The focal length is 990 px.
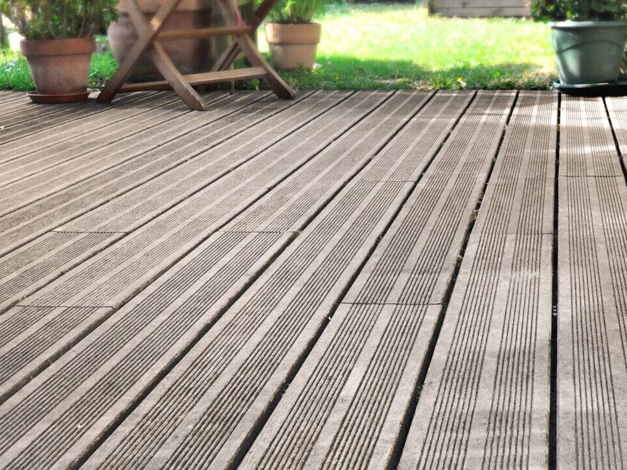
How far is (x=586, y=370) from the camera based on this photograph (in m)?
1.66

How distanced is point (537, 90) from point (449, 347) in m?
4.15

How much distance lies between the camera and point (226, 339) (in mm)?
1902

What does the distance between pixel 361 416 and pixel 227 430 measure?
8.1 inches

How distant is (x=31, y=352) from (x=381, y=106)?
3503 millimetres

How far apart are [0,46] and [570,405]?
26.4 ft

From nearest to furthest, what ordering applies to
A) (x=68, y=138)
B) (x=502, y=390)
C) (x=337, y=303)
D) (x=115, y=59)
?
(x=502, y=390), (x=337, y=303), (x=68, y=138), (x=115, y=59)

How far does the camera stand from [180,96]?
534 centimetres

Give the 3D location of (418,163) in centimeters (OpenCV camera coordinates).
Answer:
(38, -26, 357)

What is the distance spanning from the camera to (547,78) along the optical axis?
5.98 meters

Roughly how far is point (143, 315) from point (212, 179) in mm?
1393

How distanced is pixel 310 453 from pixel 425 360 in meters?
0.38

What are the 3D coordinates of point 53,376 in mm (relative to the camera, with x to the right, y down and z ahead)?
(-443, 243, 1776)

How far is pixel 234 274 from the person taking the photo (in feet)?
7.59

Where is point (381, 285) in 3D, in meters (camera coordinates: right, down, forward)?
(0.15, 0.11, 2.18)

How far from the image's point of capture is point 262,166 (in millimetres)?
3607

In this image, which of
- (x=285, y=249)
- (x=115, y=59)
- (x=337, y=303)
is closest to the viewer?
(x=337, y=303)

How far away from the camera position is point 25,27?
5597 mm

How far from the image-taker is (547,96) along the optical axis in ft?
17.8

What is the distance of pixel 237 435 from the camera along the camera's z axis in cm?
151

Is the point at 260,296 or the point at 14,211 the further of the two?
the point at 14,211

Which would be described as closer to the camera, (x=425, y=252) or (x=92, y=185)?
(x=425, y=252)

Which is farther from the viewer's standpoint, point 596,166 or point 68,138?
point 68,138
